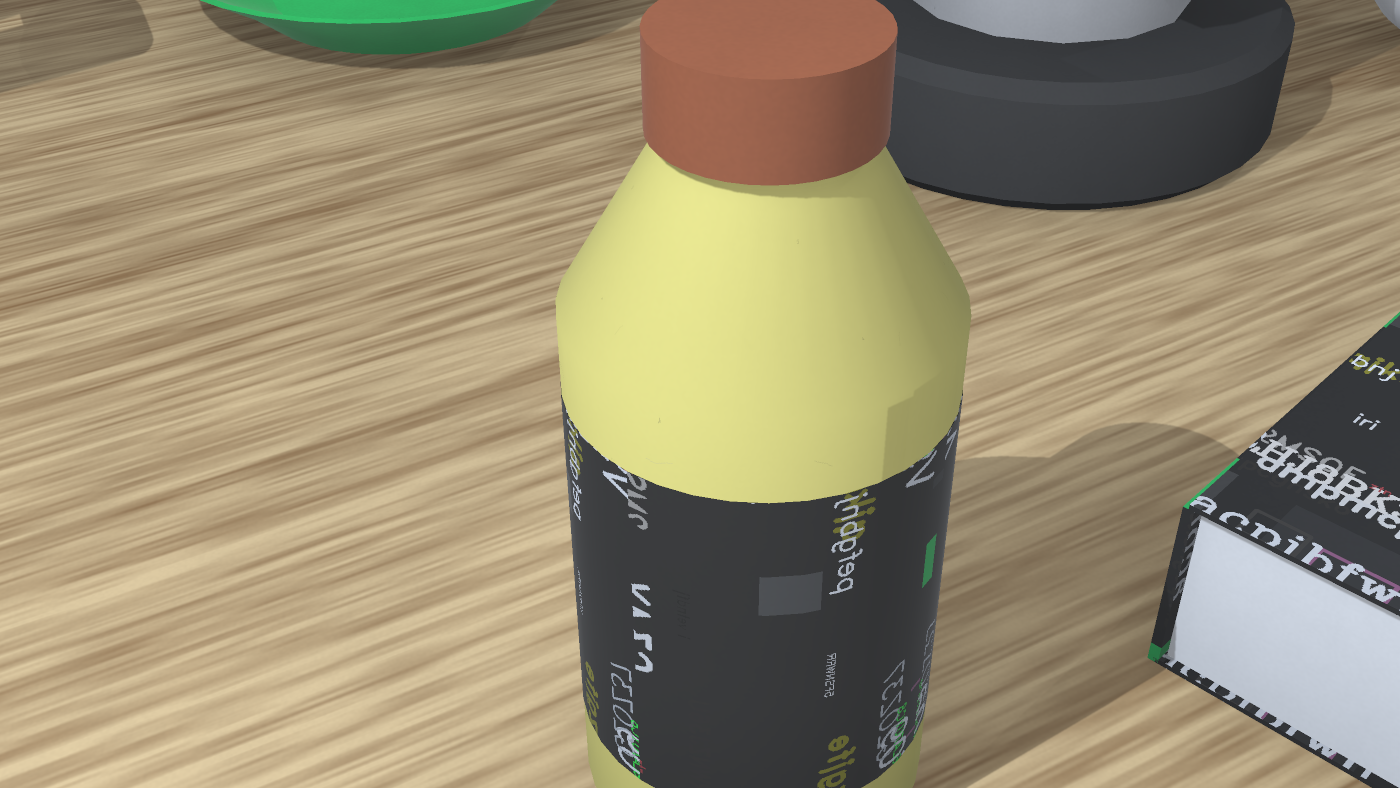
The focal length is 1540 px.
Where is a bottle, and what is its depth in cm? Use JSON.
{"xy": [760, 413], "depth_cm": 18.0}
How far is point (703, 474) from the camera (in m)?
0.186
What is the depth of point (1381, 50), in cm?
47.0
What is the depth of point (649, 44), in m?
0.175
